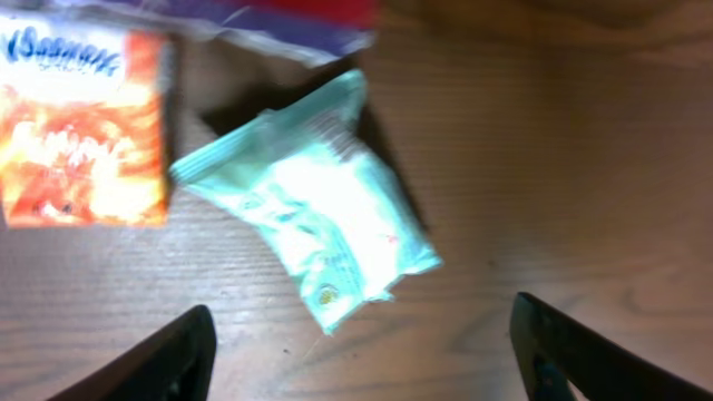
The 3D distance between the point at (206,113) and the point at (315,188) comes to 6 cm.
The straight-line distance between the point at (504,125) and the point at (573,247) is 13 cm.
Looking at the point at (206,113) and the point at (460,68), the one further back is the point at (460,68).
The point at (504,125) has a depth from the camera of 21 cm.
